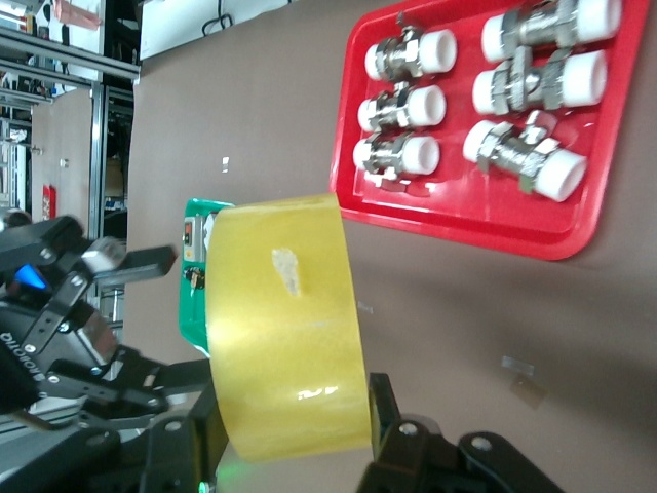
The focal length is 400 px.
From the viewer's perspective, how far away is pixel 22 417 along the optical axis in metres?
0.27

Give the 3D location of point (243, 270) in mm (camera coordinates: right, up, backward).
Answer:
(-30, -8, -137)

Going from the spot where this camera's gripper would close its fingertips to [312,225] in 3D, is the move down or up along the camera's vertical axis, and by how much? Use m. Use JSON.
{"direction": "up", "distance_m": 0.068}

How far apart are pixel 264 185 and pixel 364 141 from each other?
299mm

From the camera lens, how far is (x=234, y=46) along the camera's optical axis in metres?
0.82

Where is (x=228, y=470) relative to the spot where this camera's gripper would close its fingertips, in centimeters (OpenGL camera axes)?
(-21.1, -42.2, -68.9)

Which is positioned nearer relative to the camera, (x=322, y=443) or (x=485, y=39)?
(x=322, y=443)

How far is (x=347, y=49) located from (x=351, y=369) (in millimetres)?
502

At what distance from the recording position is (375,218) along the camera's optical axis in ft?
1.66

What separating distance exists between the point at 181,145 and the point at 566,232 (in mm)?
942

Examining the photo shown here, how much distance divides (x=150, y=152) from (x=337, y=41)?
33.10 inches

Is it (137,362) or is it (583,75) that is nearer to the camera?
(137,362)

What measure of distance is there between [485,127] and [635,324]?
0.690 feet

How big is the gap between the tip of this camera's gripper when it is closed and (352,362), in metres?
0.05

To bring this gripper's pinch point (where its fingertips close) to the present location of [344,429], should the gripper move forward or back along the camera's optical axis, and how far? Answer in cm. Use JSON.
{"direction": "back", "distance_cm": 3.3}

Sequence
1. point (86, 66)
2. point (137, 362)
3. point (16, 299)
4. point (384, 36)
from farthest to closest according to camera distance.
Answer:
point (86, 66) > point (384, 36) > point (137, 362) > point (16, 299)

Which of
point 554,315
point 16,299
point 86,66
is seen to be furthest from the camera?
point 86,66

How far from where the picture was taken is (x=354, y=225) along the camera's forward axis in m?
0.56

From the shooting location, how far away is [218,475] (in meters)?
0.89

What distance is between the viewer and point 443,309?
0.46 meters

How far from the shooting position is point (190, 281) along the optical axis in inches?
35.99

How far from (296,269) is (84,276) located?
184 millimetres

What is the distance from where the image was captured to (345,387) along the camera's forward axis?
0.13m

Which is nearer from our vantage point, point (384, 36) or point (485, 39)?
point (485, 39)

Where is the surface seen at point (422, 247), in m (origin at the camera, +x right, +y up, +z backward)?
(0.110, 0.001, -0.480)

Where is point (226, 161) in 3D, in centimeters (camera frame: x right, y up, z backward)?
(-22.3, 18.4, -84.4)

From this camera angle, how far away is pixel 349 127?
1.752ft
